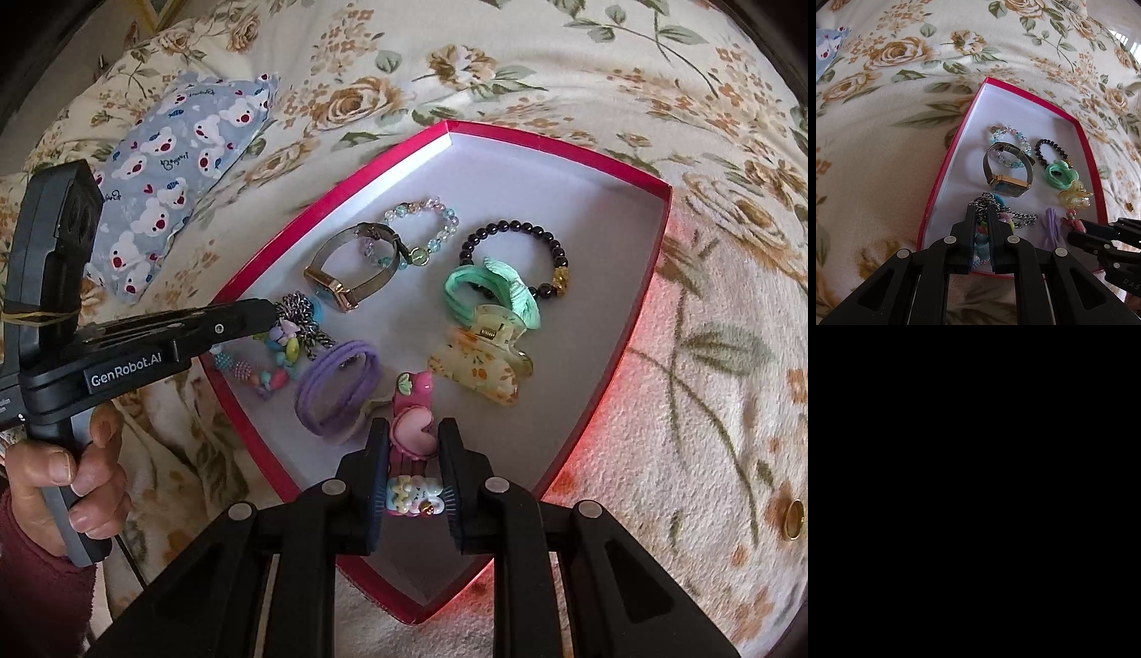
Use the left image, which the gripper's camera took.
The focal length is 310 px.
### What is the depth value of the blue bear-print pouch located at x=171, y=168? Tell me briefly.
The camera is 36.1 cm from the blue bear-print pouch located at x=171, y=168.

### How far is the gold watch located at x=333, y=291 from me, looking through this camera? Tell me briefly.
Around 16.0 cm.

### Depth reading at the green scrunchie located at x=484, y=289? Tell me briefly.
Approximately 15.7 cm.

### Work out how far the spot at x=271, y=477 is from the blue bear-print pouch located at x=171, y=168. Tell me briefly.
They're about 58.0 cm apart.

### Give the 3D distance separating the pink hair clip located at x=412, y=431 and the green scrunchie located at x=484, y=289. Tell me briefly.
Approximately 8.4 cm.

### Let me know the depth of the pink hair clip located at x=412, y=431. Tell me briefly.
The camera is 11.5 cm from the pink hair clip located at x=412, y=431.

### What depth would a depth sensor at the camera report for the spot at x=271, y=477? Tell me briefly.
Around 11.2 cm.

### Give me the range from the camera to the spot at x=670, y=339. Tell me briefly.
11.9 cm from the camera.

